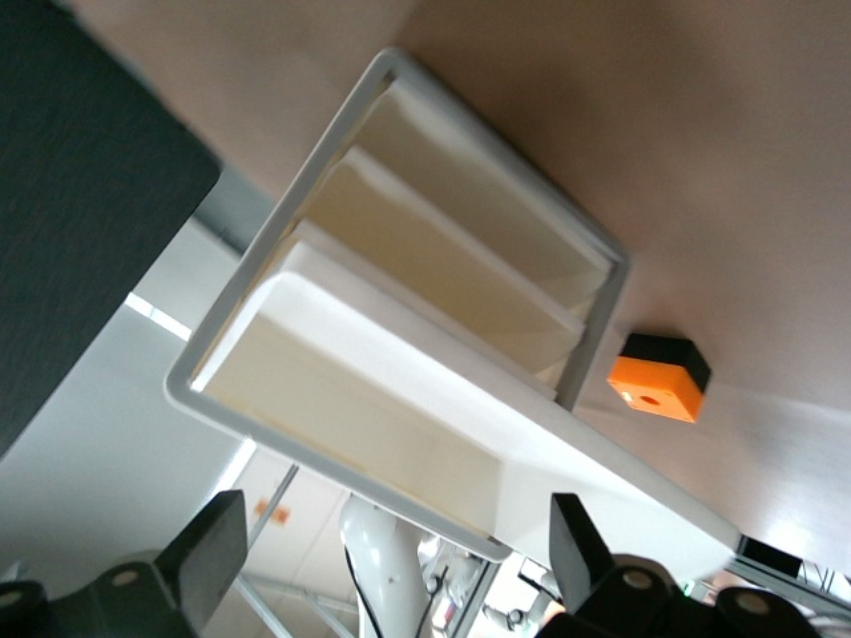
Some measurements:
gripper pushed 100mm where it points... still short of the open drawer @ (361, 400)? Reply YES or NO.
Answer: YES
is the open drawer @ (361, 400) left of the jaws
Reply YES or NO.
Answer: YES
